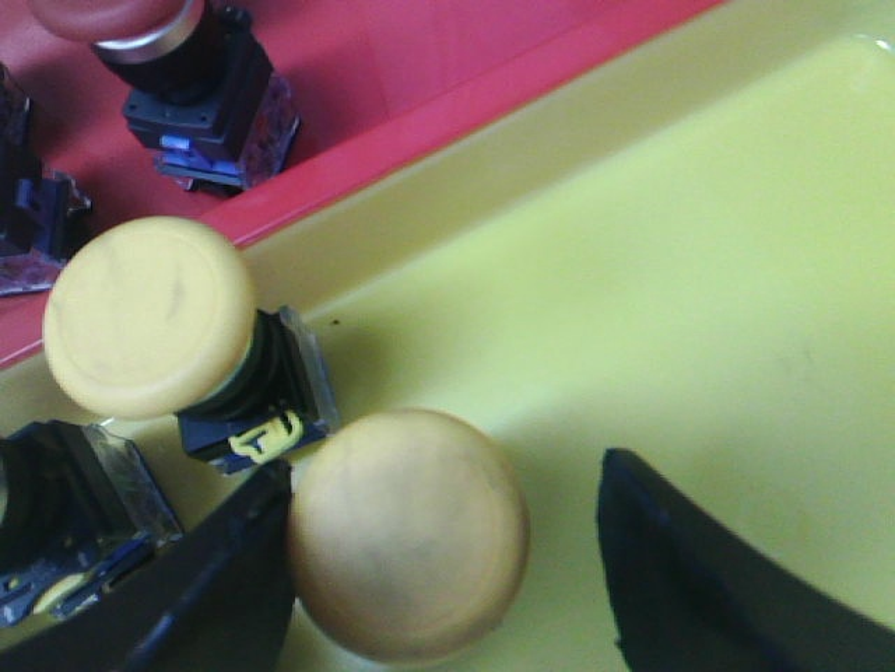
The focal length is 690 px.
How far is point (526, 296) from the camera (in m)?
0.199
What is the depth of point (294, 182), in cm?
18.2
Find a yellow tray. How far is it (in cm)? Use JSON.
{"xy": [645, 265], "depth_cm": 19.9}
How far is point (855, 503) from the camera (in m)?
0.172
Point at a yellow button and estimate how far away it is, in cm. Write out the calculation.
Position in the image: (150, 308)
Endpoints: (46, 351), (252, 283)
Apparent size = √((252 - 46)² + (351 - 283)²) = 217 px
Physical size ≈ 3.8 cm
Distance from the camera = focal length × physical size / apparent size = 690 × 3.8 / 217 = 12.1 cm
